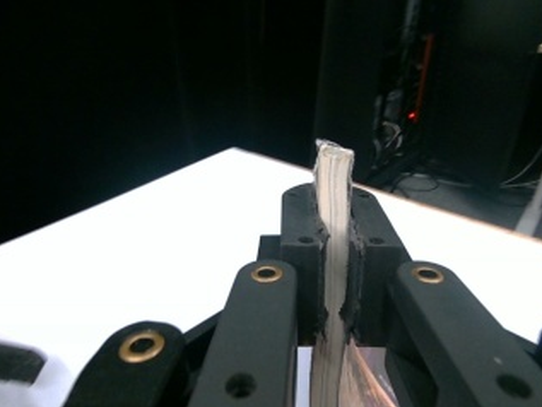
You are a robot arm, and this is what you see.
**Question:** From the viewpoint of this shot, is the spot at (257, 390) under 8 centimeters away?
Options: Yes | No
**Answer:** Yes

**Question:** Which is closest to the camera between the spot at (125, 182) and the spot at (424, 291)?
Options: the spot at (424, 291) | the spot at (125, 182)
**Answer:** the spot at (424, 291)

**Question:** The spot at (257, 390) to the spot at (81, 94), how far?
Options: 114.6 centimeters | 62.8 centimeters
**Answer:** 114.6 centimeters

**Question:** What's the distance to the spot at (81, 94) from the camera position?
Options: 102.6 centimeters | 52.8 centimeters
**Answer:** 102.6 centimeters

